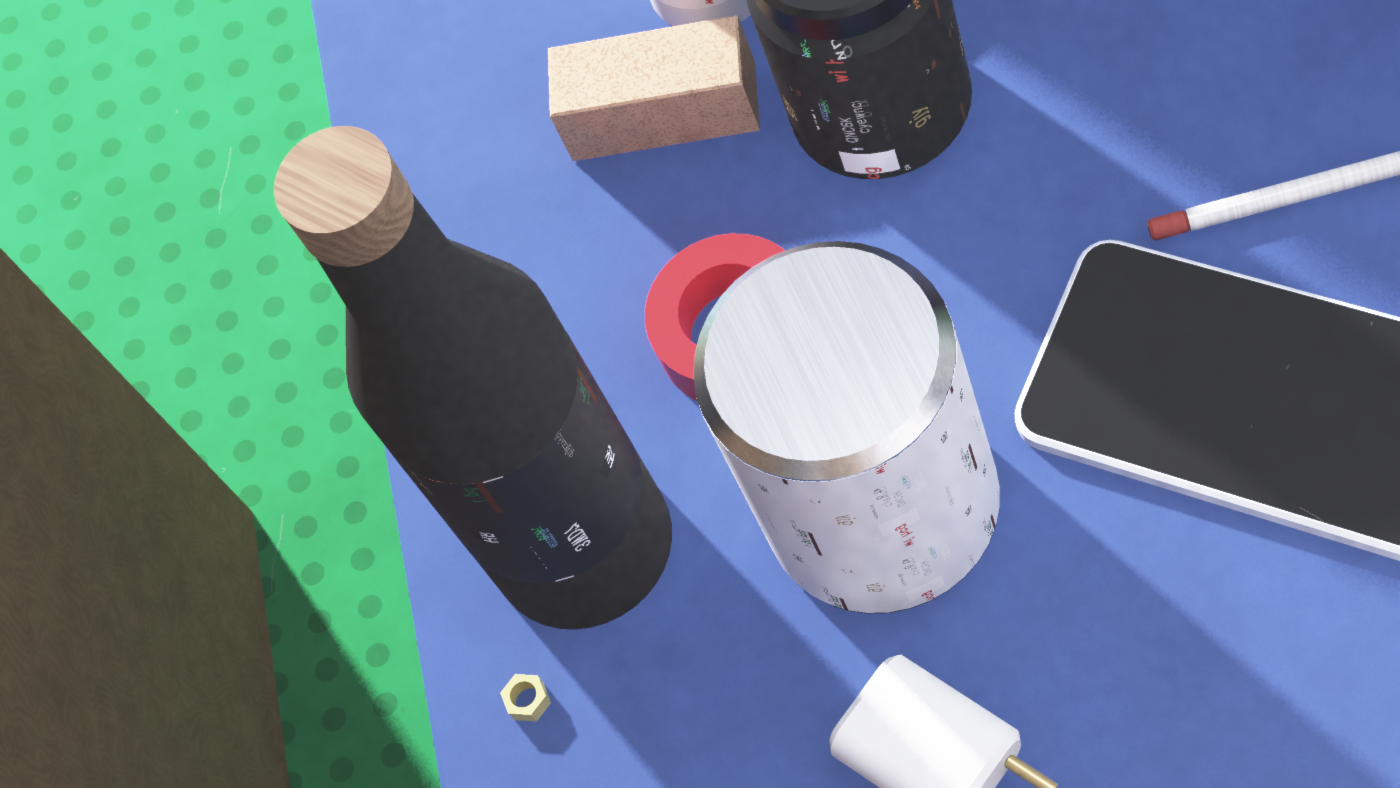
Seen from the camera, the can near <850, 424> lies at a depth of 27.6 inches.
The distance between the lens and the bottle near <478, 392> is 26.8 inches.
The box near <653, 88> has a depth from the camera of 33.8 inches.
